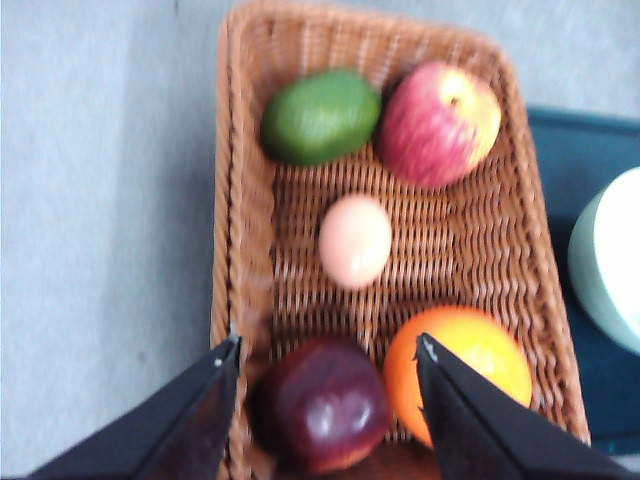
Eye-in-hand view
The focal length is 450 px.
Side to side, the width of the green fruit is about 4.8 centimeters.
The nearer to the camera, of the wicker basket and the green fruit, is the green fruit.
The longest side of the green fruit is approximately 7.7 centimeters.
